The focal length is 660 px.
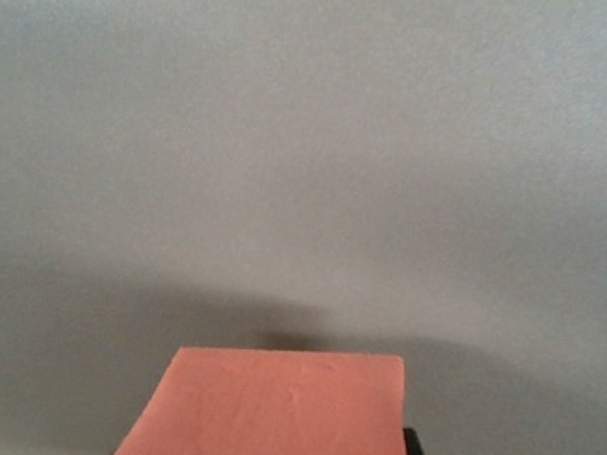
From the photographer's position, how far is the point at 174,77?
0.644 feet

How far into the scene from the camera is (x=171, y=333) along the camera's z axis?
217 mm

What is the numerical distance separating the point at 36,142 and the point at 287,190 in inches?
3.07

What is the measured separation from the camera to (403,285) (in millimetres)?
210

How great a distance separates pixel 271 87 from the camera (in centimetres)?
19.6

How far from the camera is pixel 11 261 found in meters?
0.212

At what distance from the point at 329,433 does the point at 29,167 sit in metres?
0.128

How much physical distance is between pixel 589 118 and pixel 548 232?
0.120ft

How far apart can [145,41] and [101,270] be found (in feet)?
0.239

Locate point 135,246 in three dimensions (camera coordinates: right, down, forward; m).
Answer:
(-0.053, 0.006, 0.210)

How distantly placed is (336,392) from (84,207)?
10.3cm

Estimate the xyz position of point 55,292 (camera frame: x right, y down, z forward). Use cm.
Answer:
(-8.0, 2.1, 21.5)

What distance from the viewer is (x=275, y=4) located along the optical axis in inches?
7.50

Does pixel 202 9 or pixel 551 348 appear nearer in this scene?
pixel 202 9

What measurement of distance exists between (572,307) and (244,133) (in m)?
0.118

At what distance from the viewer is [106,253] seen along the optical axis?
0.692 ft

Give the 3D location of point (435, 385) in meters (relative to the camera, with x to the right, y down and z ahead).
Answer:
(0.044, 0.053, 0.219)

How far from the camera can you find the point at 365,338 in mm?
215

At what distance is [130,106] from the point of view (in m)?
0.199

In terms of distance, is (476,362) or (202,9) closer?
(202,9)

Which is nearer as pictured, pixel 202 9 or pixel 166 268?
pixel 202 9
